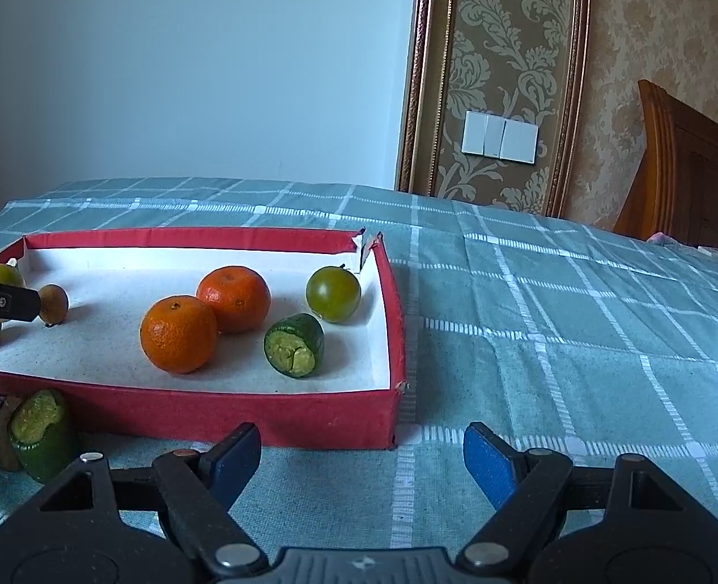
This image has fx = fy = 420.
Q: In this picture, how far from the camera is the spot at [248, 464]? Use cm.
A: Relative to the camera, the spot at [248, 464] sits at a depth of 11.2 cm.
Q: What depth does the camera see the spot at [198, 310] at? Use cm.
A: The spot at [198, 310] sits 21.0 cm from the camera.
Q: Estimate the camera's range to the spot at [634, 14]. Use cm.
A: The distance from the camera to the spot at [634, 14] is 75.3 cm.
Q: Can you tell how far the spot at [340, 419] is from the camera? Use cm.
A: The range from the camera to the spot at [340, 419] is 16.7 cm.
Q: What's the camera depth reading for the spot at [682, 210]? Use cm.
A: Looking through the camera, the spot at [682, 210] is about 86.5 cm away.
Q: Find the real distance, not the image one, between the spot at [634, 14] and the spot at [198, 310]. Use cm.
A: The spot at [634, 14] and the spot at [198, 310] are 122.3 cm apart.
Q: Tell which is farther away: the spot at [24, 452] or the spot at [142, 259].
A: As for the spot at [24, 452] and the spot at [142, 259], the farther away is the spot at [142, 259].
